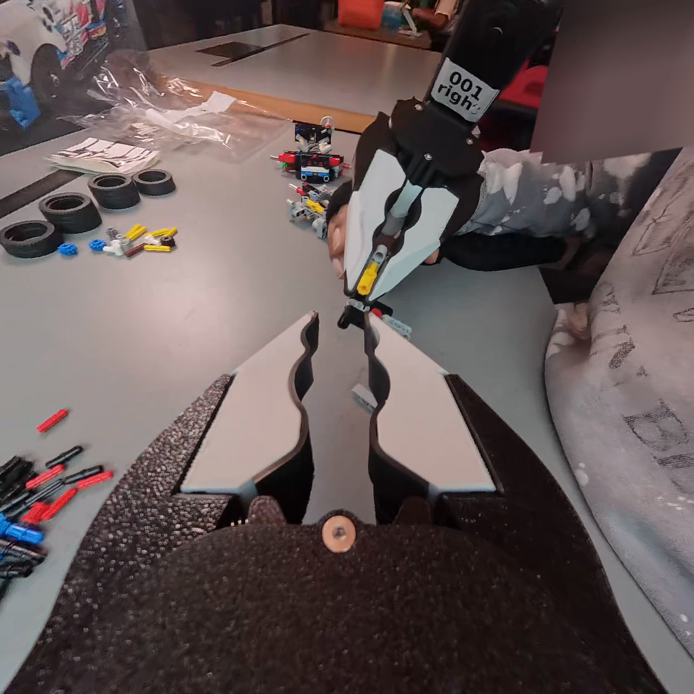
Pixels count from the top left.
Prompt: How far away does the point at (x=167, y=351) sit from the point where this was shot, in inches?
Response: Roughly 8.8 in.

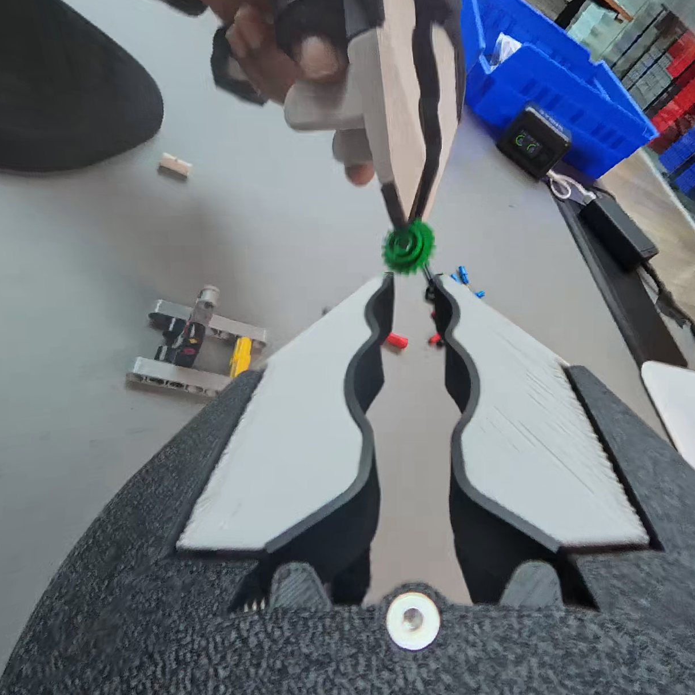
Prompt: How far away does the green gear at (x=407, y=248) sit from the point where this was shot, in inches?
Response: Roughly 6.5 in.

